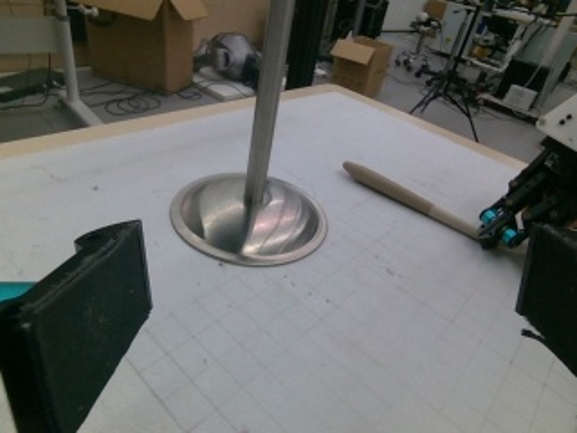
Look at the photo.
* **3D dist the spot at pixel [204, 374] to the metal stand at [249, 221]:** 6 in
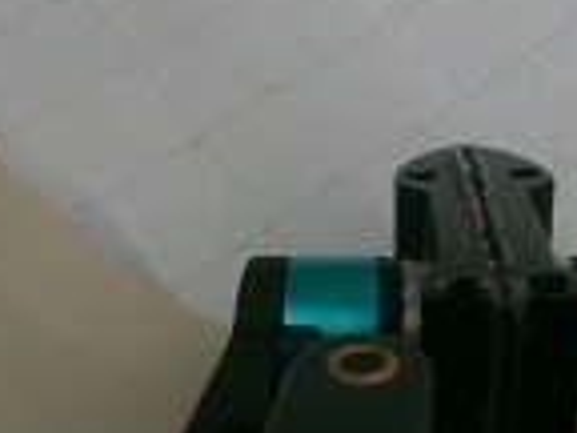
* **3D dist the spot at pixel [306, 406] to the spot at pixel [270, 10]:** 4 in
